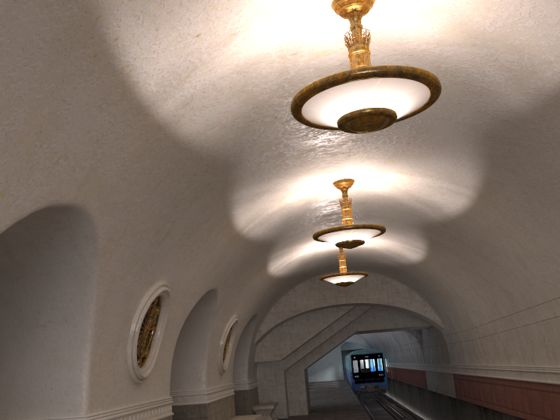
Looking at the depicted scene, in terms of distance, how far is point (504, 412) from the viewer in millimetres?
13366

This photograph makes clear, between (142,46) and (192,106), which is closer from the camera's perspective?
(142,46)

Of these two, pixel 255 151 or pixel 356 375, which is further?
pixel 356 375

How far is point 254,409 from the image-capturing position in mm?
17910

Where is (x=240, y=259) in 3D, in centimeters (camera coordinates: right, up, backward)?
(-67, -83, -1108)

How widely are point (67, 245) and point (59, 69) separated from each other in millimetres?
2262

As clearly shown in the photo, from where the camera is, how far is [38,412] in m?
6.13

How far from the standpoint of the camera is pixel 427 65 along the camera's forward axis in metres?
5.81

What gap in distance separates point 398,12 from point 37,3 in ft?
8.80

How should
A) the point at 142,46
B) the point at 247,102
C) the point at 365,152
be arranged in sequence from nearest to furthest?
the point at 142,46, the point at 247,102, the point at 365,152

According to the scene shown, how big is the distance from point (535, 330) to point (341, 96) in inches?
305

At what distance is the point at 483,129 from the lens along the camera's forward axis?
22.5 feet

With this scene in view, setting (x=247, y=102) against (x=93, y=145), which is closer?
(x=93, y=145)

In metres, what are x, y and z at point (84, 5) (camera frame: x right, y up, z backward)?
(-1.05, 1.09, -3.58)

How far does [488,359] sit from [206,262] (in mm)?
7693

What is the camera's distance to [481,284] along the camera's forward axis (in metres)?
12.4

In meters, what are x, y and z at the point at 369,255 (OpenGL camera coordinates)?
(2.13, -1.10, -16.01)

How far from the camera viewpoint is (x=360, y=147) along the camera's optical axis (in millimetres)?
8019

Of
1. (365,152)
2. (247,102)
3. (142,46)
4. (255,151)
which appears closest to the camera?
(142,46)

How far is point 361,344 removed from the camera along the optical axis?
54.4 meters

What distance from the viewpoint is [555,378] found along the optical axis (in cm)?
1010

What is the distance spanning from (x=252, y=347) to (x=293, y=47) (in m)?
14.0

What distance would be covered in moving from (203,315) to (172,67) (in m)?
7.63
